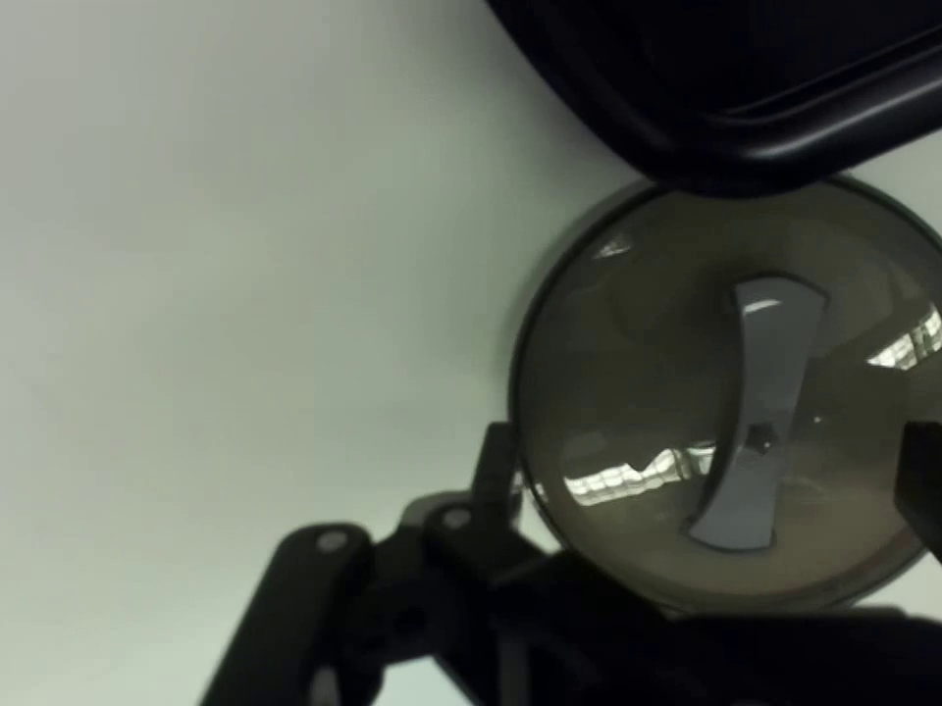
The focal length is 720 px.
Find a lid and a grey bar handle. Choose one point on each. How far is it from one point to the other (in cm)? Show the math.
Lid: pixel (645, 373), depth ≈ 17.0 cm
Grey bar handle: pixel (765, 391), depth ≈ 16.4 cm
Gap in the image plane ≈ 2.7 cm
Depth gap = 17.0 − 16.4 = 0.6 cm
Distance = √(gap in the image plane² + depth gap²) = √(2.7² + 0.6²) = 2.8 cm
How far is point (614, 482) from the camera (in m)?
0.178
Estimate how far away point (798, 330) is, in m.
0.160
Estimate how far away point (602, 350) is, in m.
0.169
